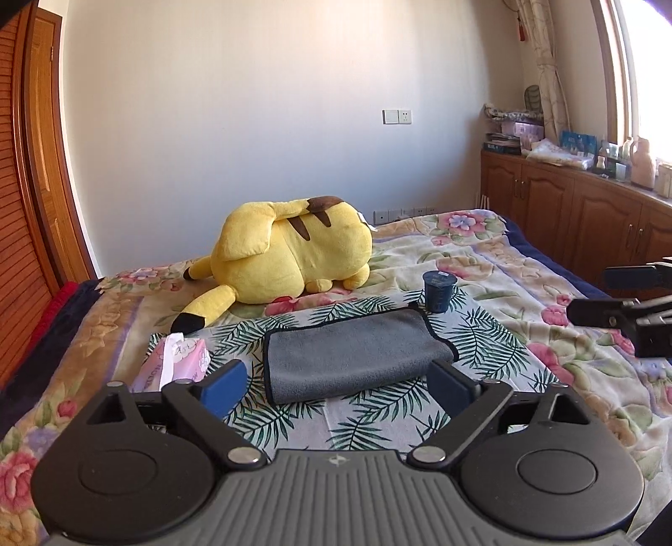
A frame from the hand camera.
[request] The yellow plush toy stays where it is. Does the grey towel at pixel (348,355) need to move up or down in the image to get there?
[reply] up
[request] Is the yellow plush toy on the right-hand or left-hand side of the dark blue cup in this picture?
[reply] left
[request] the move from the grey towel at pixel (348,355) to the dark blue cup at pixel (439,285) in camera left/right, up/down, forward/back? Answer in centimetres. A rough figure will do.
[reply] 17 right, 11 up and 8 forward
